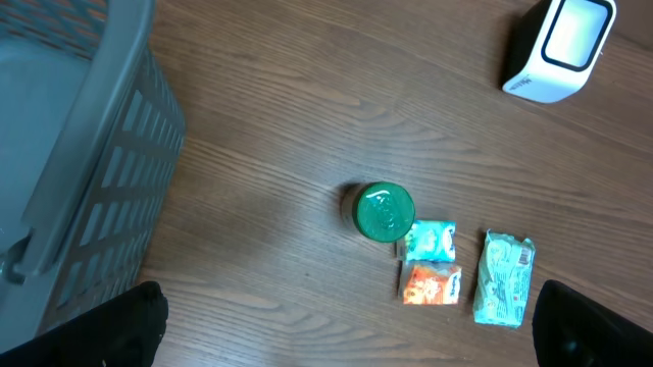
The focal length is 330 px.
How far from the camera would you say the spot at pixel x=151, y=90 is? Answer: 0.222m
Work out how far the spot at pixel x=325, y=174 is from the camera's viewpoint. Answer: 0.432m
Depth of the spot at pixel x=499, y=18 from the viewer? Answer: 0.480m
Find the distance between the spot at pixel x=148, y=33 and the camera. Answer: 0.142m
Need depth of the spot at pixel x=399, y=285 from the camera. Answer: 0.438m
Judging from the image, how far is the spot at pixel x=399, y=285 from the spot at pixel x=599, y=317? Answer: 0.387m
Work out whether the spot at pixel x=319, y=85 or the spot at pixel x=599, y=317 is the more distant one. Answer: the spot at pixel x=319, y=85
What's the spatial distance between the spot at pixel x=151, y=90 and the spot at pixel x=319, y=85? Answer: 0.248m
